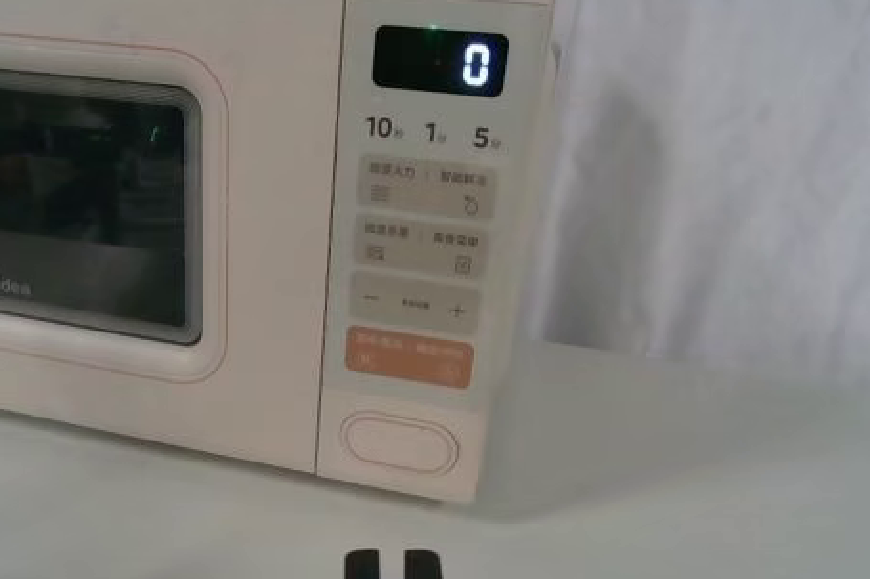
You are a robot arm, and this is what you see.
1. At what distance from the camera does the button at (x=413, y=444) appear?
Approximately 36.3 cm.
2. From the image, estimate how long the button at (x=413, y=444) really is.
Approximately 5.7 cm.
